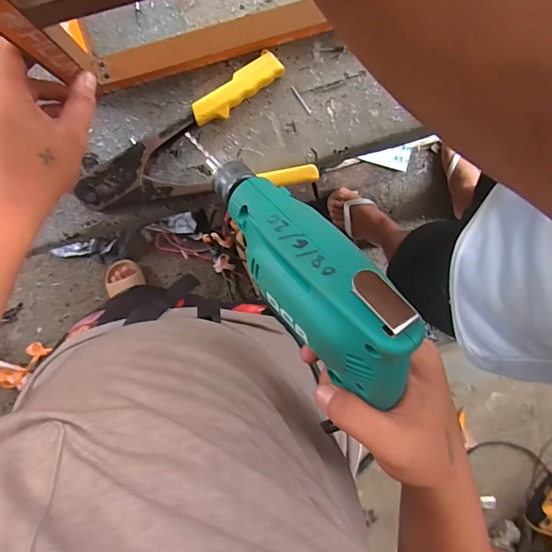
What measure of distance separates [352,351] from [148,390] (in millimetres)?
126

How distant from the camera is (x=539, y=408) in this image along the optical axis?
1.12 metres

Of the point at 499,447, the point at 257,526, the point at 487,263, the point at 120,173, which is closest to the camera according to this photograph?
the point at 257,526

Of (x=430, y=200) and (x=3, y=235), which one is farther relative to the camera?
(x=430, y=200)

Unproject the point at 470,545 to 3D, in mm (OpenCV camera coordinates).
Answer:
(132, 183, 279)

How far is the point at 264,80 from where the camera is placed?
1.374ft

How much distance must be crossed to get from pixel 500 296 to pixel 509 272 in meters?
0.03

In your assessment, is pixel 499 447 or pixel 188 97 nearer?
pixel 188 97

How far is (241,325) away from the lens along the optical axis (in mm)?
456

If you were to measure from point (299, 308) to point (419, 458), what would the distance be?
0.378 ft

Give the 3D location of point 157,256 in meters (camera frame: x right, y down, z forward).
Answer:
(-0.359, -0.059, 1.244)

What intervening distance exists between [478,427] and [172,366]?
1.07m

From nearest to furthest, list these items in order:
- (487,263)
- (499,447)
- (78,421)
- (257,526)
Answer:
(257,526)
(78,421)
(487,263)
(499,447)

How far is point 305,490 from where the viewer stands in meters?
0.24

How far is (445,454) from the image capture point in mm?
261

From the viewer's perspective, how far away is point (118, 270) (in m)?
1.20

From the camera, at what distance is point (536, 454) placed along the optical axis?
1.15 m

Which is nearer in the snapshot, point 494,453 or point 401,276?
point 401,276

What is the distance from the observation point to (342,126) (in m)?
0.44

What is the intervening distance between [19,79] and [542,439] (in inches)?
54.63

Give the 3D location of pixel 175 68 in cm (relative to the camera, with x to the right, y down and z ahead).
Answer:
(-10.2, -21.1, 41.6)

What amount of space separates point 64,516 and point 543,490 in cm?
131.5

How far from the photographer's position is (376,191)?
126.7cm
